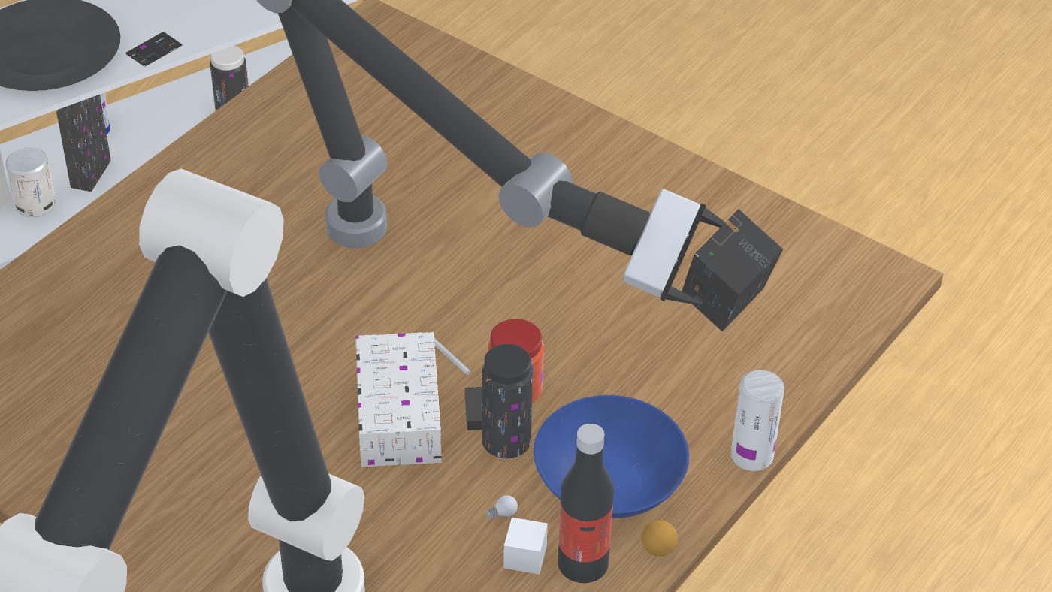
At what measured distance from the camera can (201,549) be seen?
242.2cm

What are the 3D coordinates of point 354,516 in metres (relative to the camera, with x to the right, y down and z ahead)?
(-0.191, 0.245, 2.272)

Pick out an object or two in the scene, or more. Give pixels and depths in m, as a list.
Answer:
- cube [525, 545]: 2.380 m
- bowl [630, 450]: 2.533 m

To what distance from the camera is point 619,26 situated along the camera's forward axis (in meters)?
4.157

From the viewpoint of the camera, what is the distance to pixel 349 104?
8.797ft

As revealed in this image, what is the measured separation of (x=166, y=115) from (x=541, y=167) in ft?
5.345

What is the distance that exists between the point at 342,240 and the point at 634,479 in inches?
22.01

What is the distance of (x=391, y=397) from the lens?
8.250 feet

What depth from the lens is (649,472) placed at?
8.233 feet

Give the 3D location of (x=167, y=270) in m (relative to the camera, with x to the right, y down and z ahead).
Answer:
(-0.316, -0.022, 1.802)

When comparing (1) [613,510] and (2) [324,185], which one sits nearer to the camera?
(1) [613,510]

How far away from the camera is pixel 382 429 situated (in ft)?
8.130

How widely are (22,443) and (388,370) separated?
18.12 inches

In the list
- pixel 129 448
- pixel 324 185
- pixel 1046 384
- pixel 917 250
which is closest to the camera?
pixel 129 448

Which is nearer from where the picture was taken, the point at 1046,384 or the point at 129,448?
the point at 129,448

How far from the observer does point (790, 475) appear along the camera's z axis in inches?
130.80

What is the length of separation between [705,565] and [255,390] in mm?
1349

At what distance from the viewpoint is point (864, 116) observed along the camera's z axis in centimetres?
396.8
